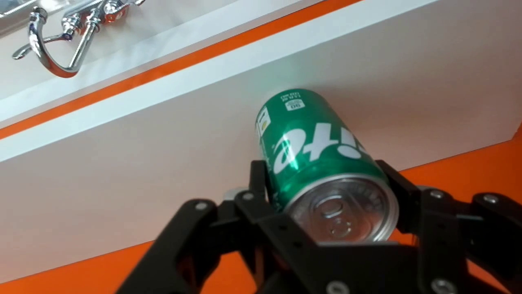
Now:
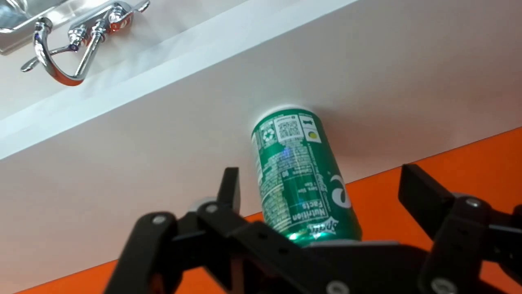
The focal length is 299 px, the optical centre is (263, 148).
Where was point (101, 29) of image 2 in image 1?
[96, 19]
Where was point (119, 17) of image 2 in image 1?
[114, 8]
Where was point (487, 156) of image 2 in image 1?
[469, 168]
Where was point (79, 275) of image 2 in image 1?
[72, 267]
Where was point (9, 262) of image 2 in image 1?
[3, 255]
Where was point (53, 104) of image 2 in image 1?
[44, 92]
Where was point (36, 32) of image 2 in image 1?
[31, 23]
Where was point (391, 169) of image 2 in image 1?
hidden
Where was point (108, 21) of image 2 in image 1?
[103, 11]
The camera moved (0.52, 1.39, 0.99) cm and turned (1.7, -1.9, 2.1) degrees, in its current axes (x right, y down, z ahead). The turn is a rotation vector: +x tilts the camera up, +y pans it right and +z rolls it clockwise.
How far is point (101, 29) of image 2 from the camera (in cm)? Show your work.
In image 1: (96, 19)
Lens distortion: small
Without the rotation = (96, 19) rotated by (-1.7, 1.9, -2.1) degrees = (106, 37)
Parallax in y = 37 - 29 = 8 px, too small to triangulate
Depth ~ 61.4 cm
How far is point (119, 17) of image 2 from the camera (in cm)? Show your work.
In image 1: (114, 8)
Lens distortion: small
Without the rotation = (114, 8) rotated by (-1.7, 1.9, -2.1) degrees = (123, 26)
Parallax in y = 26 - 17 = 9 px, too small to triangulate
Depth ~ 60.0 cm
